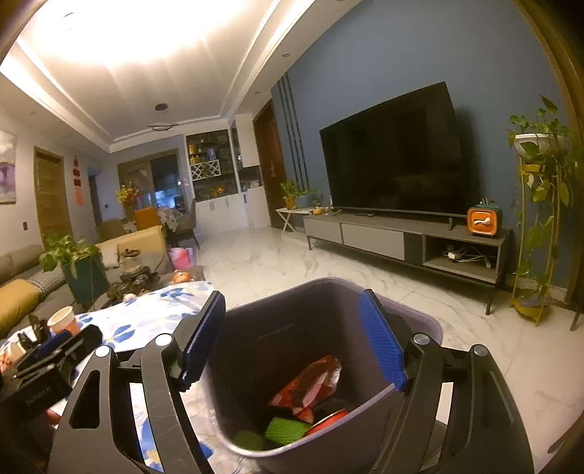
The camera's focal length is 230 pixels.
Query: Could you estimate how far the grey trash bin at [277, 350] is from the camera? (Unit: inches) Format: JSON
Result: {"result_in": 12.9}
Query: Can you measure the red wrapper at [310, 383] to point [349, 56]? (Unit: inches) Format: JSON
Result: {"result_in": 93.8}
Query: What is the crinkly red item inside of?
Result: It is inside the large dark grey-brown container.
Query: How far into the scene is point [240, 326], counting from the camera? (Unit: inches) Format: JSON
Result: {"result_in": 12.1}
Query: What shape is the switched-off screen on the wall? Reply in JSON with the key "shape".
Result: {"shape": "rectangle"}
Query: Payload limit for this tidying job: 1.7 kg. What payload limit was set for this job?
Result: 1.7 kg
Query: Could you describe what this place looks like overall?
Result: It is a bright living area with a pale tiled floor, a blue-grey wall with a large screen, and several potted plants. A sofa with cushions is on the left, and a cluttered table with a patterned cloth stands near the camera. Black gripper fingers reach in from the bottom, around an open dark bin-like container.
